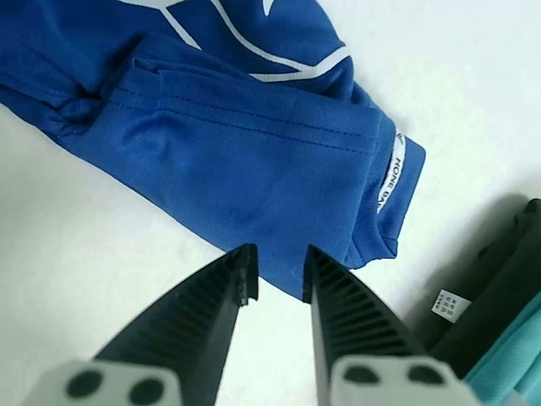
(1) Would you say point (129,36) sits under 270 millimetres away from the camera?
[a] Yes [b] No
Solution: [a] Yes
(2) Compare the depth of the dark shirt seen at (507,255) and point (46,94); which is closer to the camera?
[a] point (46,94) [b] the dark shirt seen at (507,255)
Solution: [a] point (46,94)
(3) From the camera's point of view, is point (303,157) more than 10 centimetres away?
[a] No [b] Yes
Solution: [b] Yes
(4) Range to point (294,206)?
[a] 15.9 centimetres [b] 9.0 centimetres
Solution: [a] 15.9 centimetres
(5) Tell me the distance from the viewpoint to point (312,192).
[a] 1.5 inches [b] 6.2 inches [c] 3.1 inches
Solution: [b] 6.2 inches
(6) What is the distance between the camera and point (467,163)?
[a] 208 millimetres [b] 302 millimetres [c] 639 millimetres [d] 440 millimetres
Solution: [a] 208 millimetres
